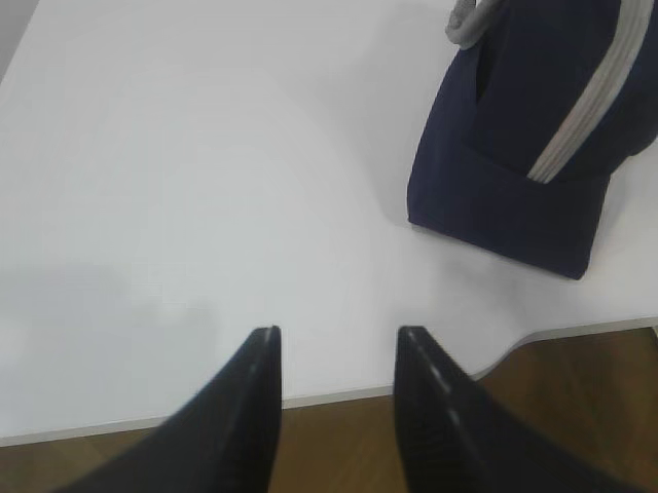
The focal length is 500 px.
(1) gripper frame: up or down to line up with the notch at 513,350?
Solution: down
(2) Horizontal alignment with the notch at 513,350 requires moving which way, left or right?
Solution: right
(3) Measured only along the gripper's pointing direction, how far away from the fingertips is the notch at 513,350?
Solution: 19.5 centimeters
